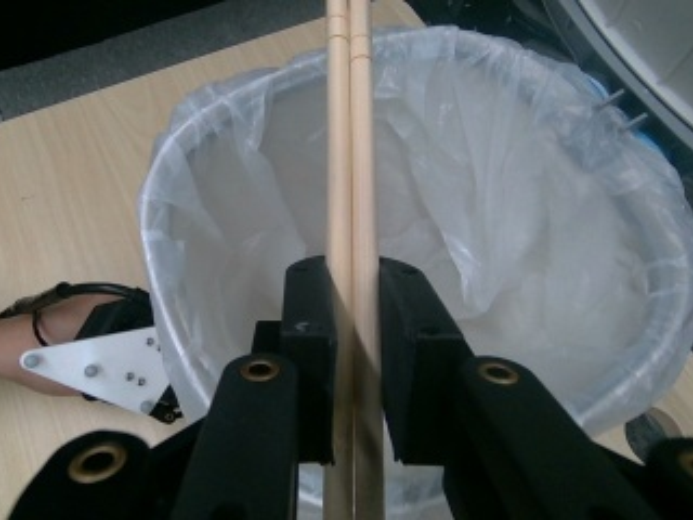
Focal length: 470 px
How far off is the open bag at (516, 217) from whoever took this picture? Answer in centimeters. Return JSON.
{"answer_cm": 26.0}
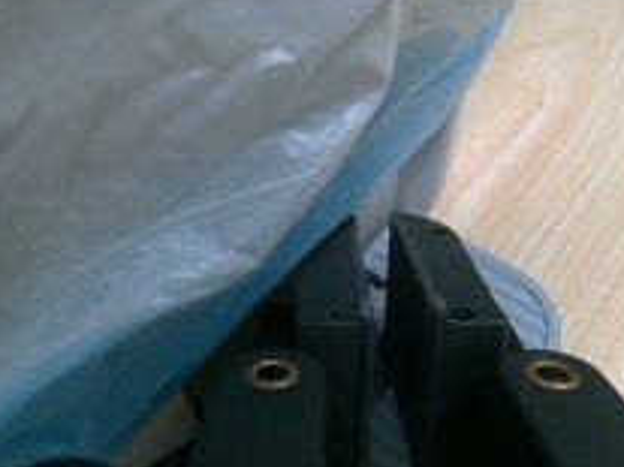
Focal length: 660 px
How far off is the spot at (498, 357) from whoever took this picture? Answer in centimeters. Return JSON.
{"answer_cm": 7.0}
